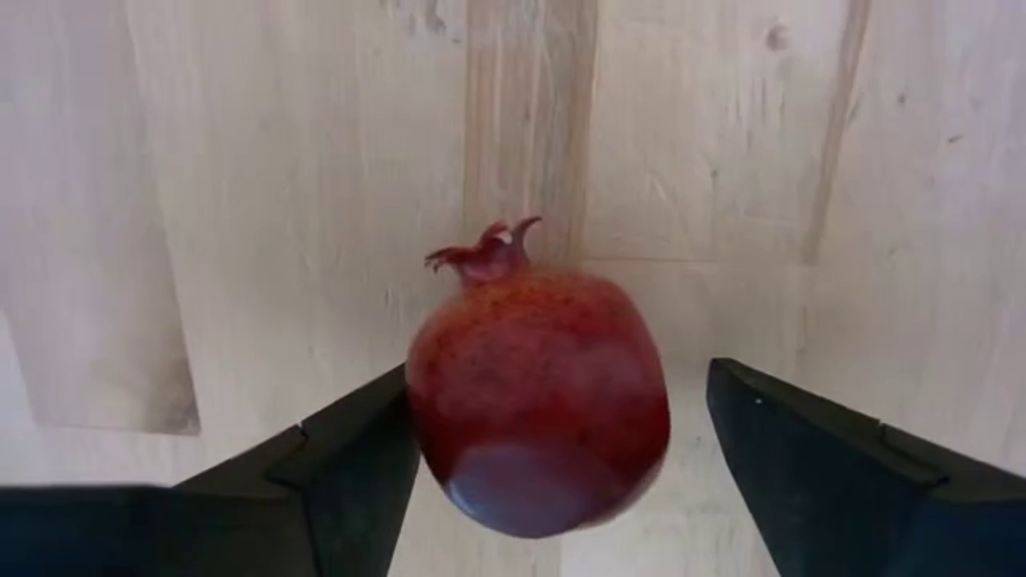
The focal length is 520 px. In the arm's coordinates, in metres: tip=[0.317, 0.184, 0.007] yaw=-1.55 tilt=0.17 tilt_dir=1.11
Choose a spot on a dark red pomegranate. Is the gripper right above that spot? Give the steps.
Dark red pomegranate: at (539, 403)
Spot straight below the gripper: (565, 377)
Error right in the picture ~ -0.002 m
Error up in the picture ~ 0.010 m, ignoring height (the point only appears below the landing spot because of the viewpoint)
Picture right, in the arm's axes = (cos(yaw), sin(yaw)) = (cos(-1.55), sin(-1.55)) = (0.021, -1.000)
Picture up, in the arm's axes = (-sin(yaw), cos(yaw)) = (1.000, 0.021)
Move = error right * picture right + error up * picture up = -0.002 * (0.021, -1.000) + 0.010 * (1.000, 0.021) = (0.010, 0.002) m
Goal = tip + move = (0.317, 0.184) + (0.010, 0.002) = (0.327, 0.186) m
Length of the move = sqrt(0.010**2 + 0.002**2) = 0.010 m
Lined up (within 0.02 m)? 0.010 < 0.02, so yes
